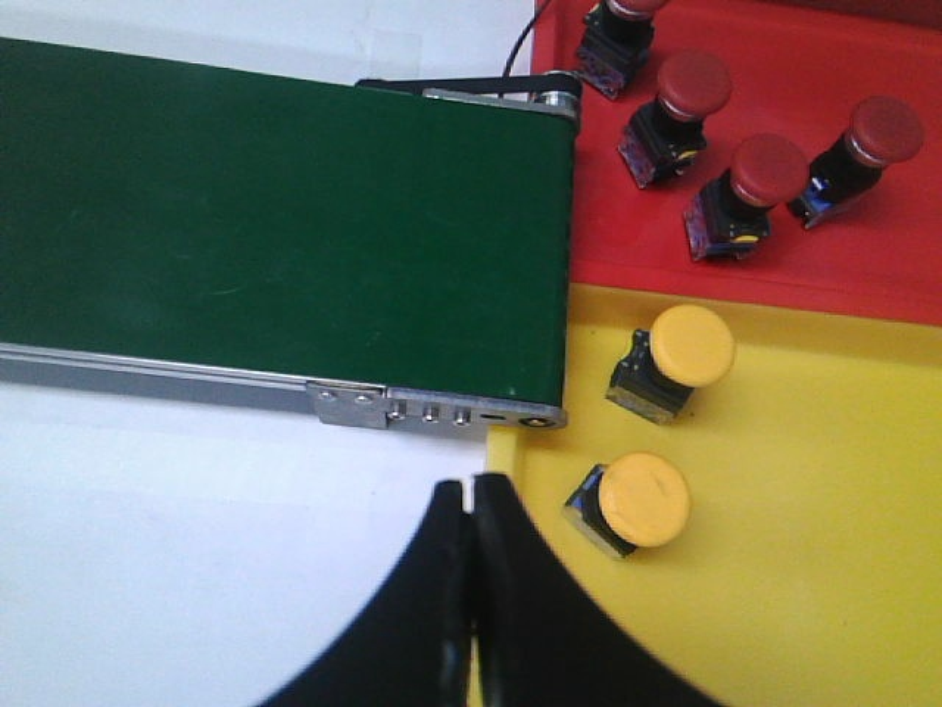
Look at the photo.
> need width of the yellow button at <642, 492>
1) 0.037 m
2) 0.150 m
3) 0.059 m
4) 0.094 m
1
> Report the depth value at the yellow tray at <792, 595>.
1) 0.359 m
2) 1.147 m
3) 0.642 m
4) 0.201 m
1
